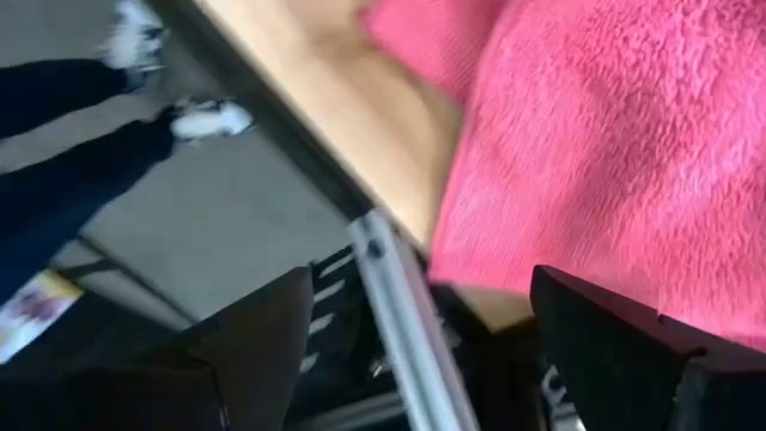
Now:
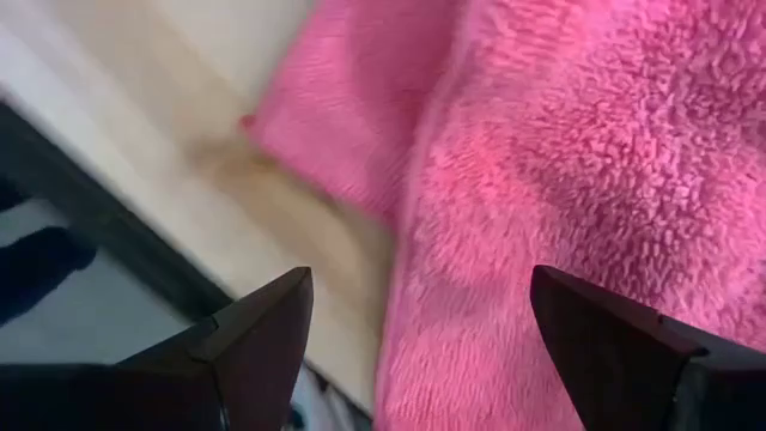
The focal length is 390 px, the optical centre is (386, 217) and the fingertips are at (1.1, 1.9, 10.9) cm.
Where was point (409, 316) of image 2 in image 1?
[468, 177]
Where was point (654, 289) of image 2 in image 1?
[661, 161]
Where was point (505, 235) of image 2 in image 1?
[550, 115]
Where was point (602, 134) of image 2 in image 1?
[640, 33]
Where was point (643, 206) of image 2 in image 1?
[663, 94]
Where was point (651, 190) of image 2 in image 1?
[672, 81]
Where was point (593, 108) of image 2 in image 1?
[636, 11]
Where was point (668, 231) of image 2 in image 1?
[680, 115]
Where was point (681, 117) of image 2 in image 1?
[710, 20]
